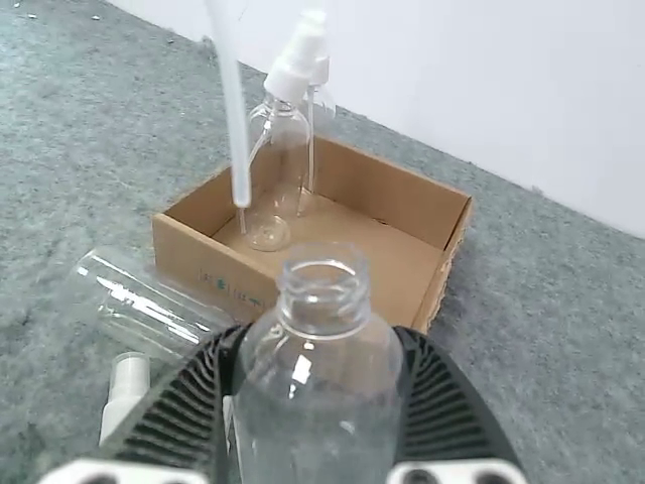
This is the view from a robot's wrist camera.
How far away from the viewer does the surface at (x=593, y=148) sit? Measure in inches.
17
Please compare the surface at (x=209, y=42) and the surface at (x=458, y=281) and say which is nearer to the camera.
surface at (x=458, y=281)
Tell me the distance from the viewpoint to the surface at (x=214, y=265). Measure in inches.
10
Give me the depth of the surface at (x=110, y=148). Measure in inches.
16
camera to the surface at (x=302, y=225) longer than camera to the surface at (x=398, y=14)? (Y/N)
N
